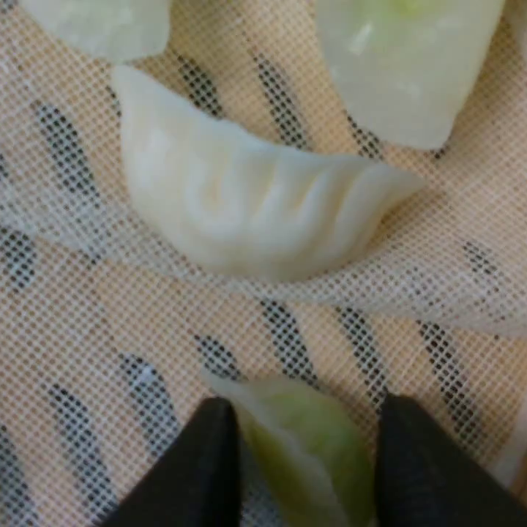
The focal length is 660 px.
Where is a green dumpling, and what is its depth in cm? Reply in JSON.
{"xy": [308, 443], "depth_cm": 10.3}
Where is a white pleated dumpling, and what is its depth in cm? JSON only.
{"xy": [249, 204], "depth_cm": 10.7}
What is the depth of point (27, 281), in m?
0.112
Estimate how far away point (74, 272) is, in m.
0.113
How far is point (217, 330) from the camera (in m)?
0.117
